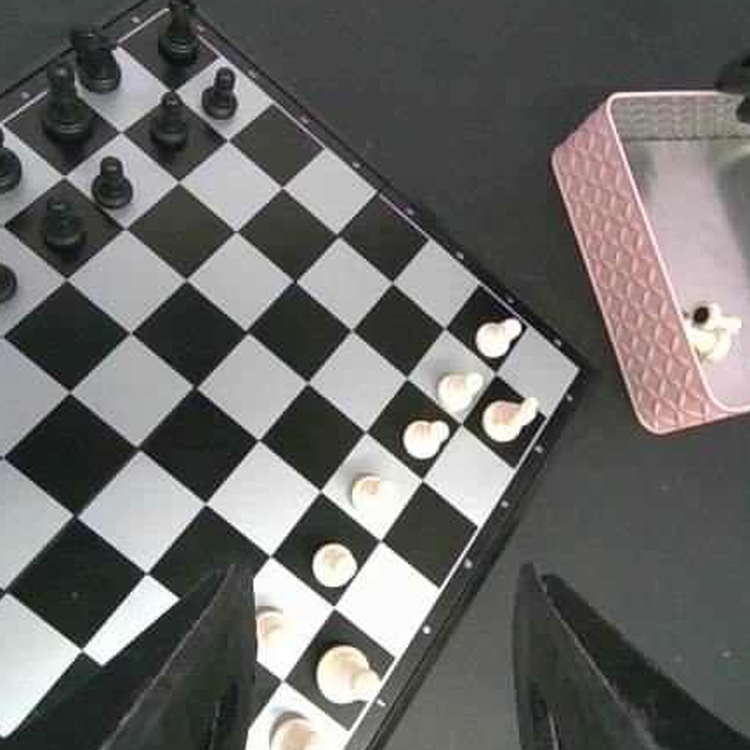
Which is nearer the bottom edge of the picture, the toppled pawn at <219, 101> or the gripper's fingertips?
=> the gripper's fingertips
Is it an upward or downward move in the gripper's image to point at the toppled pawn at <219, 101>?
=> up
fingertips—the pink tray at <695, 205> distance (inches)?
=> 15.2 inches
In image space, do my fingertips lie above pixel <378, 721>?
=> yes
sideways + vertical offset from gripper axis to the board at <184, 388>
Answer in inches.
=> left: 3.1 inches / down: 1.9 inches
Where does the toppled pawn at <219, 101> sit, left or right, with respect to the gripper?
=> left
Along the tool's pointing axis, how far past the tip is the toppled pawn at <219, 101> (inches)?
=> 9.7 inches
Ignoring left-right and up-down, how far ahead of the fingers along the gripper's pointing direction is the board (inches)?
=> 6.4 inches
